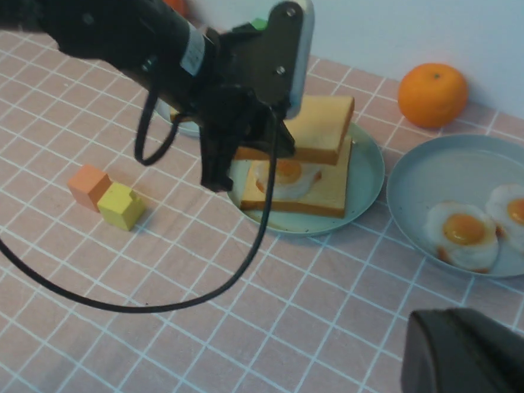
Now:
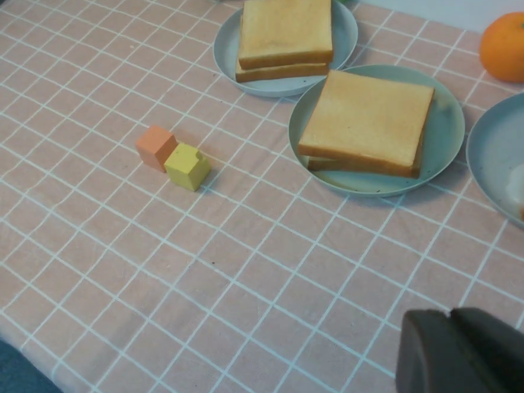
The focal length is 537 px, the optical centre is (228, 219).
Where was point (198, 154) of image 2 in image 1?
[132, 194]
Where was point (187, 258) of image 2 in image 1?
[120, 299]
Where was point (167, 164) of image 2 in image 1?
[100, 203]
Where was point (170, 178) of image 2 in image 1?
[104, 217]
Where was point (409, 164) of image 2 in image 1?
[336, 205]
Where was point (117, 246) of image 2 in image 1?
[47, 288]
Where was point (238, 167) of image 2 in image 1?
[173, 207]
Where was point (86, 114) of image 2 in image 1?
[17, 152]
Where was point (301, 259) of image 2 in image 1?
[234, 298]
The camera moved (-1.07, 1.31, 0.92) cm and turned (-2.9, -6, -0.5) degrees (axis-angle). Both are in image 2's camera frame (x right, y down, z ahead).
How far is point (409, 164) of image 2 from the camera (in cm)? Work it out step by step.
Same point in image 1: (336, 205)
Lens distortion: small
With the camera's turn undone = (336, 205) rotated by (2.9, 6, 0.5) degrees = (397, 178)
Parallax in y = 178 - 164 = 14 px
Pixels from centre = 178 - 219 = -41 px
Depth = (focal length · move down - pixels from centre · move ahead) / parallax = (537 · 1.31 - (-41) · 0.92) / 14 = (703.47 - (-37.72)) / 14 = 741.19 / 14 = 52.9 cm
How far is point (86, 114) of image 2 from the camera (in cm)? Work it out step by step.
Same point in image 1: (17, 152)
Lens distortion: small
With the camera's turn undone = (17, 152) rotated by (2.9, 6, 0.5) degrees = (79, 125)
Parallax in y = 125 - 114 = 11 px
Pixels from centre = 125 - 219 = -94 px
Depth = (focal length · move down - pixels from centre · move ahead) / parallax = (537 · 1.31 - (-94) · 0.92) / 11 = (703.47 - (-86.48)) / 11 = 789.95 / 11 = 71.8 cm
